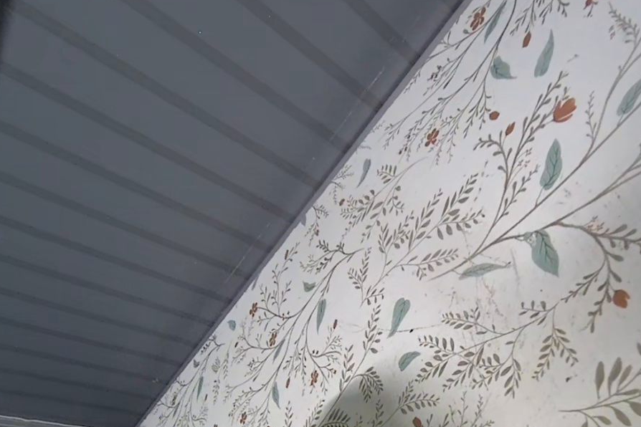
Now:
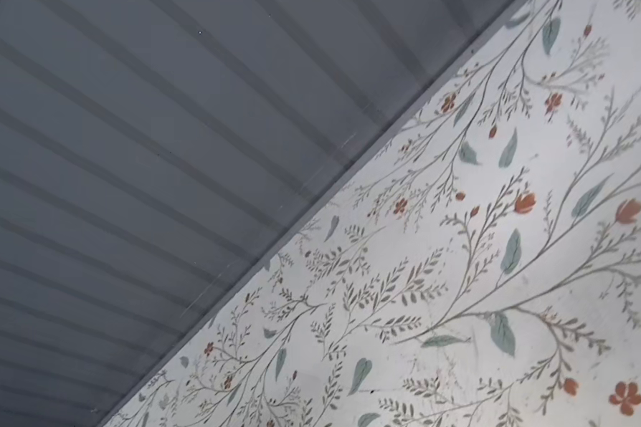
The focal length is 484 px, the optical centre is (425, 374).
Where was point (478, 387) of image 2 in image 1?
[520, 312]
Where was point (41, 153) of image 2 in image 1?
[81, 122]
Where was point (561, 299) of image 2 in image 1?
[607, 207]
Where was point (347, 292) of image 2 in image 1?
[382, 234]
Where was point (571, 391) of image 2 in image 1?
[621, 303]
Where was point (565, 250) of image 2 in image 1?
[610, 153]
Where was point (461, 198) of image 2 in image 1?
[495, 117]
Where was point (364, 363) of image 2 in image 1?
[402, 303]
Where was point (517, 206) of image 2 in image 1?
[556, 115]
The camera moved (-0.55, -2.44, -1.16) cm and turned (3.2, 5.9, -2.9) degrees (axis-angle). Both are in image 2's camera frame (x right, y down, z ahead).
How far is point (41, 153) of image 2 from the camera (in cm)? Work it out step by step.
Match in image 1: (81, 122)
Lens distortion: small, but non-square pixels can throw off triangulation
Estimated depth ≈ 44.7 cm
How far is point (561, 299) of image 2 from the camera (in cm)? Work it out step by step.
Match in image 1: (607, 207)
Lens distortion: small, but non-square pixels can throw off triangulation
Estimated depth ≈ 29.3 cm
